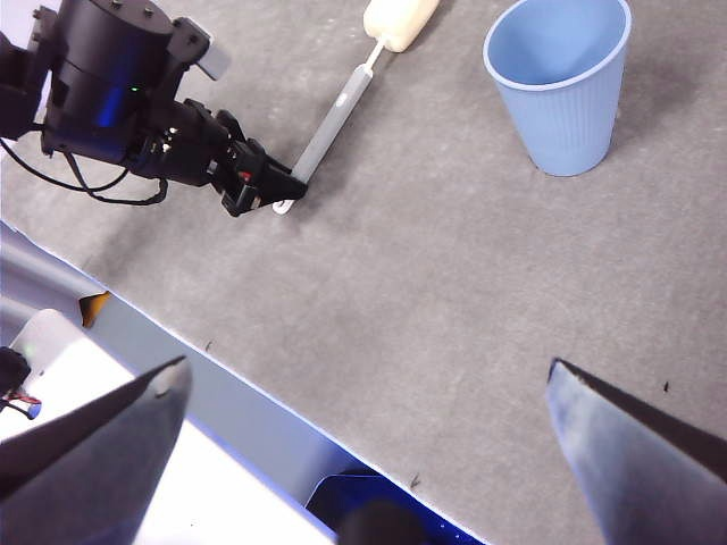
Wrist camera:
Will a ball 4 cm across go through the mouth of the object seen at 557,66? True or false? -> true
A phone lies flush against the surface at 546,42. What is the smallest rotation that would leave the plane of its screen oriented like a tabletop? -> around 82 degrees
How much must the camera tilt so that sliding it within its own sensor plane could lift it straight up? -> around 55 degrees
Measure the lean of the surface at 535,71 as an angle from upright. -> around 9 degrees
